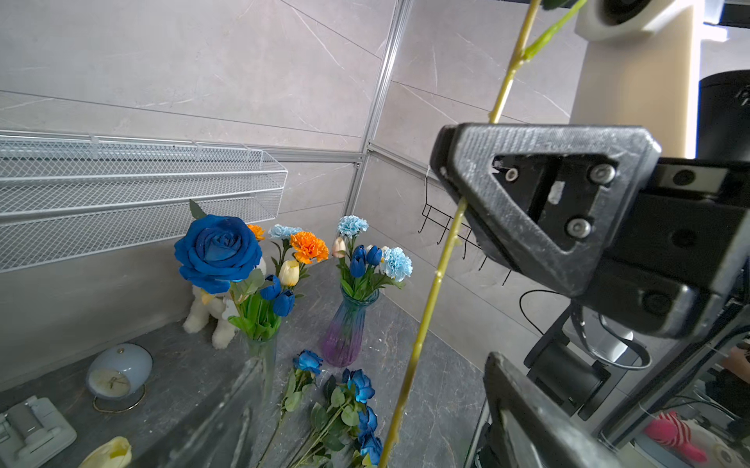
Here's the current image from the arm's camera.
For alignment with the deep blue rose at pixel (217, 252), what lateral step should the arm take? Round it. Answer: Maybe 0.14 m left.
What distance is the deep blue rose at pixel (217, 252) from the camera at? Round it. Answer: Looks like 0.24 m.
